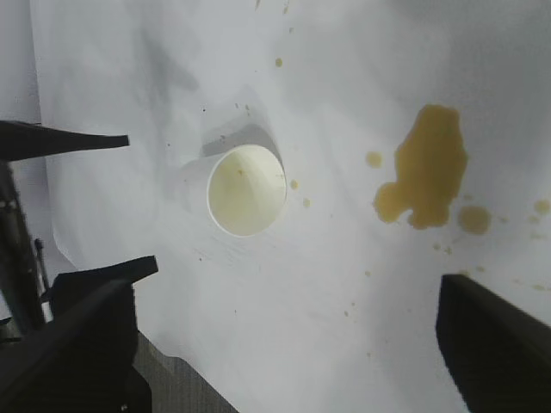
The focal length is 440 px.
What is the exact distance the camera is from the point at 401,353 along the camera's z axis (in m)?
0.303

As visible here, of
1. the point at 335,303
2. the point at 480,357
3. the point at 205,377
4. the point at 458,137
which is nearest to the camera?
the point at 480,357

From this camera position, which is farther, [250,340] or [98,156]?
[98,156]

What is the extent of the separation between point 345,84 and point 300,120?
4.7 centimetres

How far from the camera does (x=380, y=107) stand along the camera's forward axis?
28.1 cm

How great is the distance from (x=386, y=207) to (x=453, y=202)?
0.145 ft

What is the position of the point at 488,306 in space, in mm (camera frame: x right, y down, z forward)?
(46, 24, 98)

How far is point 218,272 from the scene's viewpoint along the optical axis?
1.440 feet

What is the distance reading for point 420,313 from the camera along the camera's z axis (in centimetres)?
28.8

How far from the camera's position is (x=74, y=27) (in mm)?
564

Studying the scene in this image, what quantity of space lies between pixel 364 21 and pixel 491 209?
0.137 meters

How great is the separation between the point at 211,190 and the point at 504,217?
201 millimetres

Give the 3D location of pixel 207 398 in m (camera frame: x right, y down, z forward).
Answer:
(-0.295, 0.840, 1.845)

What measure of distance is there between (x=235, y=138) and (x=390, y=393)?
234 millimetres

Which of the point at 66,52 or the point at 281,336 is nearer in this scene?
the point at 281,336

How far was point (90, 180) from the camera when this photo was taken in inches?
24.08

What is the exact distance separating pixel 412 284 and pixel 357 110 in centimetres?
11.9

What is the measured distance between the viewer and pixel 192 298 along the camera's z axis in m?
0.480

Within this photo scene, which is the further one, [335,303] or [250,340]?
[250,340]

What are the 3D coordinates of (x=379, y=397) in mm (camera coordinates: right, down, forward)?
(73, 147, 324)

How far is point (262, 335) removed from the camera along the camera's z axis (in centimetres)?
40.7

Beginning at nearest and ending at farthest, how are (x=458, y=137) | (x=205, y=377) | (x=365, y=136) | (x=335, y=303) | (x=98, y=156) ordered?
(x=458, y=137) → (x=365, y=136) → (x=335, y=303) → (x=205, y=377) → (x=98, y=156)

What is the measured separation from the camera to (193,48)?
15.95 inches
